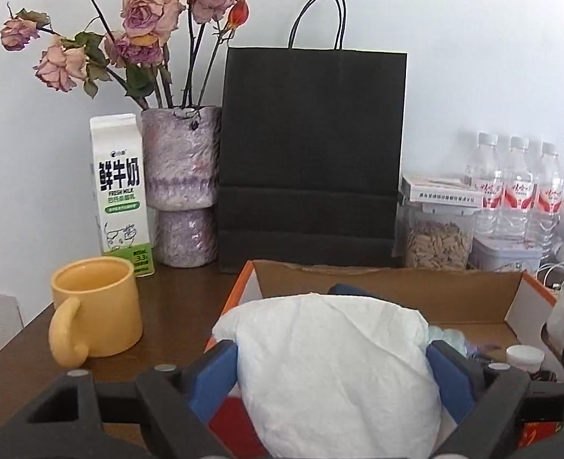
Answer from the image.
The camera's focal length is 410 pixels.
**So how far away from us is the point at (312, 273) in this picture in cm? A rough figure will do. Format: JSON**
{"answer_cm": 44}

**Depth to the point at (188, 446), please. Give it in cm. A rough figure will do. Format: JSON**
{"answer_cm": 7}

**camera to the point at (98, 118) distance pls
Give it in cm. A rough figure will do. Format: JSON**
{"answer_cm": 52}

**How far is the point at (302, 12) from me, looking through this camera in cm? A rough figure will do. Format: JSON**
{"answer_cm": 57}

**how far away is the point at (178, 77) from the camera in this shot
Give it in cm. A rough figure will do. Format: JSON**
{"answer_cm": 62}

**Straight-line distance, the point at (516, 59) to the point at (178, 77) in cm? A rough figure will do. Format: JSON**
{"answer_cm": 58}

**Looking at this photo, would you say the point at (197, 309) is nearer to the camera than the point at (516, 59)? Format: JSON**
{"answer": true}

